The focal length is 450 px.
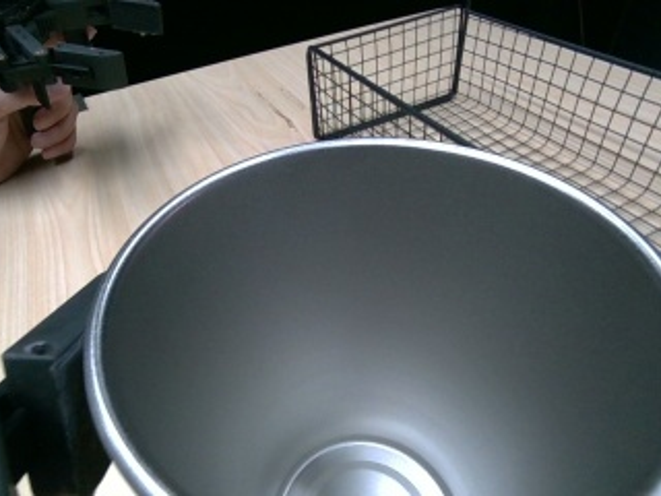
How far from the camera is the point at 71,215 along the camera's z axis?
1.057ft

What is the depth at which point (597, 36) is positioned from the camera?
1464 mm

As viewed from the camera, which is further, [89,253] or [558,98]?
[558,98]

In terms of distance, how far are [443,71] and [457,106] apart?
81 mm

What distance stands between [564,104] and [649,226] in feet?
0.55

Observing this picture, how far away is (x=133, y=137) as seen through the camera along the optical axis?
40.7 cm

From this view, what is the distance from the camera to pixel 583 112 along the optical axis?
0.39 m

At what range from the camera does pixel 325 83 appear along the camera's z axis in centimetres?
47.1

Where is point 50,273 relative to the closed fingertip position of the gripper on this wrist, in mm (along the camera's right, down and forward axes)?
(-182, 10, 165)

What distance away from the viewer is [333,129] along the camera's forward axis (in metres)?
0.40

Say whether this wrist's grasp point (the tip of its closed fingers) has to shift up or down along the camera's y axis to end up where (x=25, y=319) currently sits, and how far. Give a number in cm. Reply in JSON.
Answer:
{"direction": "down", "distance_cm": 3.5}

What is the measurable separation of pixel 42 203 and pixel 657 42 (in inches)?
65.37

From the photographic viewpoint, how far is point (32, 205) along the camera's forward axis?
33.4 cm

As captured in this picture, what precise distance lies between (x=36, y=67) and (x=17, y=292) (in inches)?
5.47

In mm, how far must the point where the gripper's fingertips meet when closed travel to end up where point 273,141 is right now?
294

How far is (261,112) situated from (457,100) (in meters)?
0.18

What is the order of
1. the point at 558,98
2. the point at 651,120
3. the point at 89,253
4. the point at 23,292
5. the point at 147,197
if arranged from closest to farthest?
the point at 23,292 < the point at 89,253 < the point at 147,197 < the point at 651,120 < the point at 558,98

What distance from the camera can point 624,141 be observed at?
319 mm

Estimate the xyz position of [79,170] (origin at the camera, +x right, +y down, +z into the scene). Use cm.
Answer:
(-21.4, -6.6, 36.9)

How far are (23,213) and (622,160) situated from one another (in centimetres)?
44.5

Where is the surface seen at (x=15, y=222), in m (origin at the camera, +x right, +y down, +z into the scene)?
(-0.235, -0.019, 0.320)

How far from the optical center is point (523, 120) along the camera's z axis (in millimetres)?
384

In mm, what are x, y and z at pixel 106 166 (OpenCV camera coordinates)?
(-191, -70, 371)

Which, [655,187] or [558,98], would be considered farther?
[558,98]

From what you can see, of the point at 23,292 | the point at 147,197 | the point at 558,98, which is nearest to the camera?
the point at 23,292

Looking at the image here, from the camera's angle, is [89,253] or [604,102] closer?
[89,253]

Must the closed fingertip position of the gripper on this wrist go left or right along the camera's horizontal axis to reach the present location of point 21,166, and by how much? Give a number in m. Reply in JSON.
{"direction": "left", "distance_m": 0.274}
